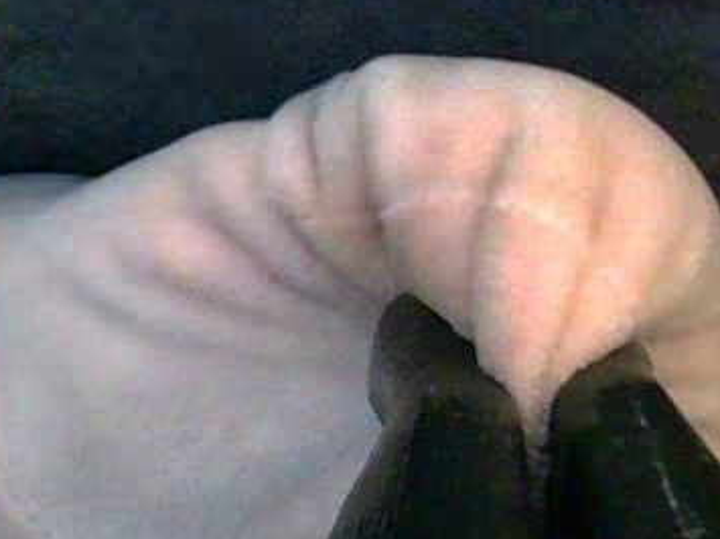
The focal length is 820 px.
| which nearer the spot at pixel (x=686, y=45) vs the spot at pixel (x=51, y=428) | spot at pixel (x=686, y=45) |
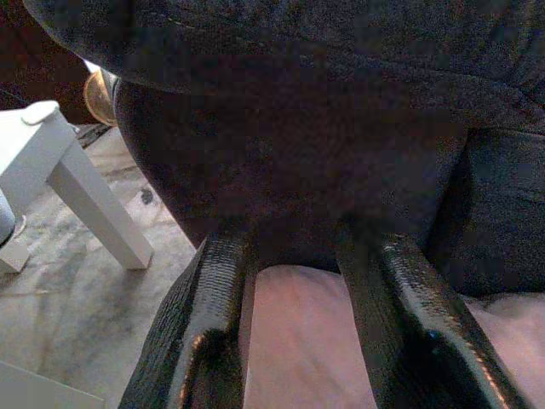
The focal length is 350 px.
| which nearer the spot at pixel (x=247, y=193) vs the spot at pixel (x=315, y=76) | spot at pixel (x=315, y=76) |
